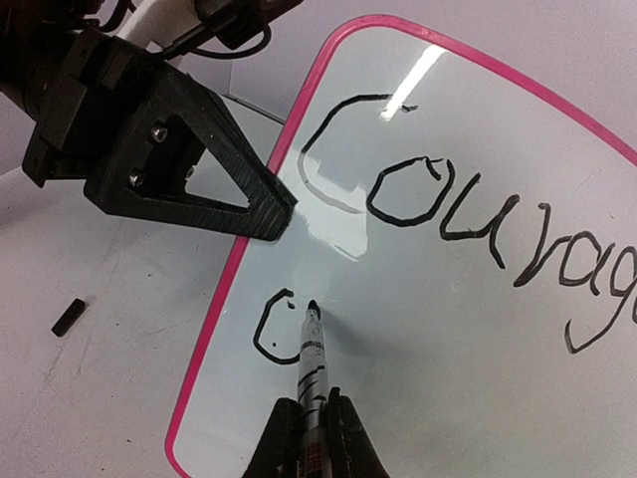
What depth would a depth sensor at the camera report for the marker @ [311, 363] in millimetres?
107

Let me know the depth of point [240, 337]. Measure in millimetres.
153

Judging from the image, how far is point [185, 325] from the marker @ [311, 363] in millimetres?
225

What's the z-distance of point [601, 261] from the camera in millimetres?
116

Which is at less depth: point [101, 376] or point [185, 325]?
point [101, 376]

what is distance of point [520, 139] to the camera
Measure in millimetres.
120

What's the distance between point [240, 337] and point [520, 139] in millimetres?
151

